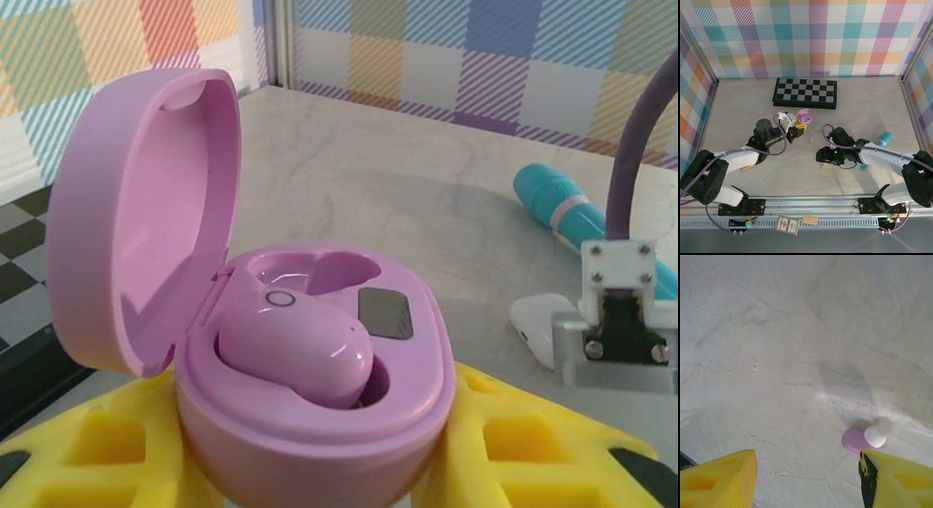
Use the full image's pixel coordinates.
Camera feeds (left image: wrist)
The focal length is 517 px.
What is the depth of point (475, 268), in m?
0.418
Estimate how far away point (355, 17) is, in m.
0.762
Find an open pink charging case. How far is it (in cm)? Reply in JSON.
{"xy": [309, 457], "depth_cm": 5.5}
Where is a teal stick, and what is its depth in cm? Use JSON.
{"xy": [552, 203], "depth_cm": 44.2}
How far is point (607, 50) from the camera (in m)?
0.606
